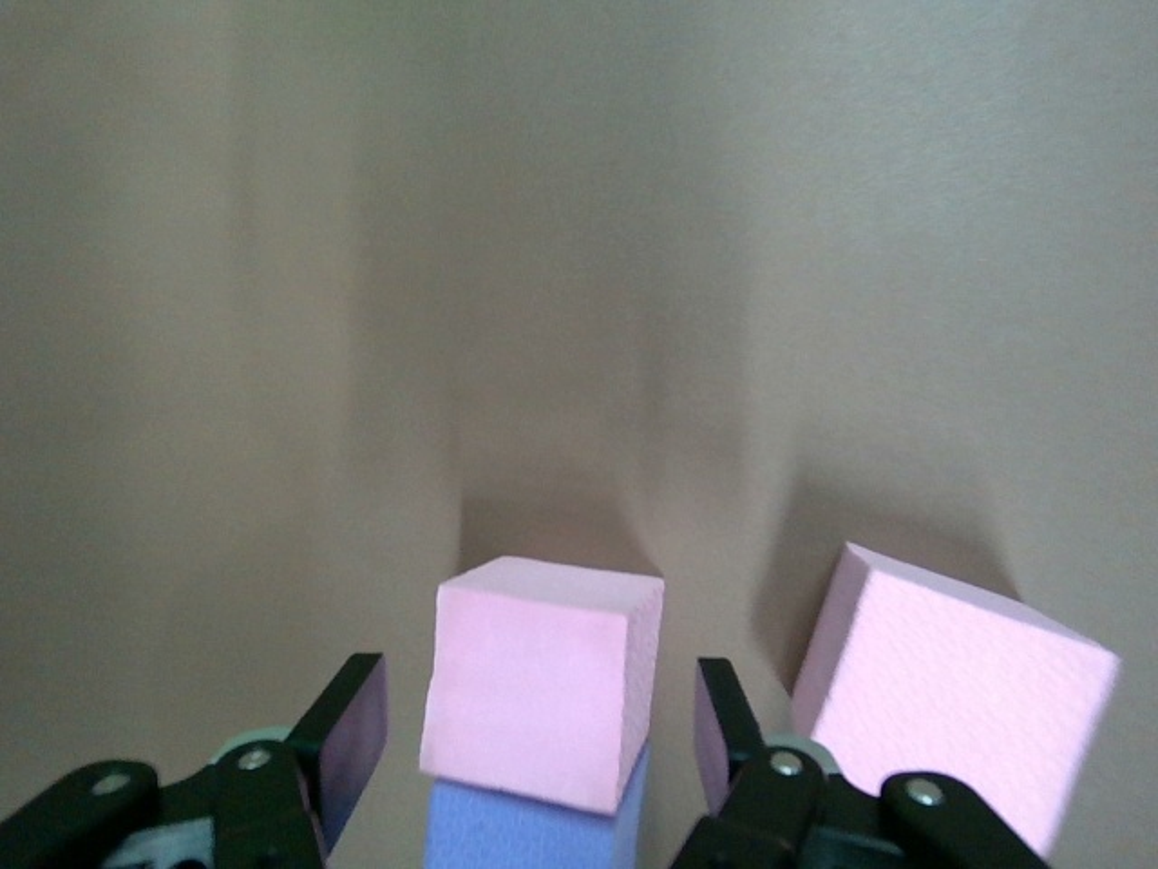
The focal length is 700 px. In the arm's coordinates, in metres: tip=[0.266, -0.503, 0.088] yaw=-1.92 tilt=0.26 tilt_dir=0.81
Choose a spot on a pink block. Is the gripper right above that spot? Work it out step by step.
Pink block: at (545, 647)
Going straight down, the gripper lands at: (571, 670)
Offset right in the picture ≈ -0.008 m
Offset up in the picture ≈ 0.007 m
Picture right, in the arm's axes = (cos(yaw), sin(yaw)) = (cos(-1.92), sin(-1.92)) = (-0.342, -0.940)
Picture up, in the arm's axes = (-sin(yaw), cos(yaw)) = (0.940, -0.342)
Move = offset right × picture right + offset up × picture up = -0.008 × (-0.342, -0.940) + 0.007 × (0.940, -0.342) = (0.009, 0.005) m
Goal = tip + move = (0.266, -0.503) + (0.009, 0.005) = (0.275, -0.498) m
Length of the move = √(0.009² + 0.005²) = 0.010 m
Lined up (within 0.02 m)? 0.010 < 0.02, so yes
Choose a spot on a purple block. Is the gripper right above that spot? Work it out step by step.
Purple block: at (480, 828)
Going straight down, the gripper lands at: (571, 670)
Offset right in the picture ≈ -0.027 m
Offset up in the picture ≈ -0.044 m
Picture right, in the arm's axes = (cos(yaw), sin(yaw)) = (cos(-1.92), sin(-1.92)) = (-0.342, -0.940)
Picture up, in the arm's axes = (-sin(yaw), cos(yaw)) = (0.940, -0.342)
Move = offset right × picture right + offset up × picture up = -0.027 × (-0.342, -0.940) + (-0.044) × (0.940, -0.342) = (-0.032, 0.040) m
Goal = tip + move = (0.266, -0.503) + (-0.032, 0.040) = (0.234, -0.463) m
Length of the move = √((-0.032)² + 0.040²) = 0.051 m
Lined up (within 0.02 m)? 0.051 ≥ 0.02, so no
